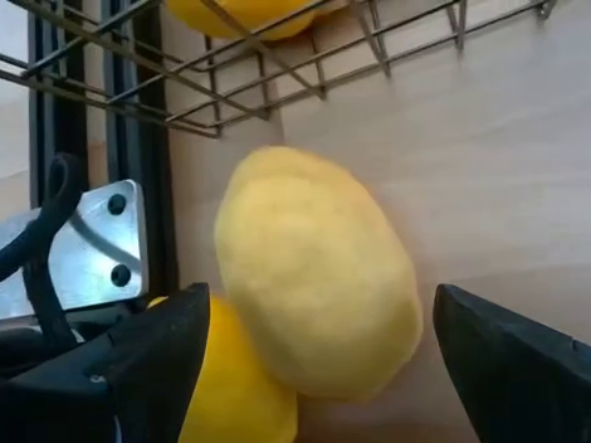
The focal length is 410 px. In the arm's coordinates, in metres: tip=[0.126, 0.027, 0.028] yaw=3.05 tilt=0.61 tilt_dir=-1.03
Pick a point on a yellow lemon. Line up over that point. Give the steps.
Yellow lemon: at (320, 290)
Where the gripper would land: (315, 301)
Gap right in the image ≈ 0.001 m
Gap up in the image ≈ 0.003 m
Image right, in the arm's axes = (cos(yaw), sin(yaw)) = (cos(3.05), sin(3.05)) = (-0.996, 0.091)
Image up, in the arm's axes = (-sin(yaw), cos(yaw)) = (-0.091, -0.996)
Move = gap right × image right + gap up × image up = 0.001 × (-0.996, 0.091) + 0.003 × (-0.091, -0.996) = (-0.001, -0.003) m
Target = tip + move = (0.126, 0.027) + (-0.001, -0.003) = (0.125, 0.024) m
Length of the move = √((-0.001)² + (-0.003)²) = 0.003 m
Lined up before the move (within 0.02 m)? 0.003 < 0.02, so yes
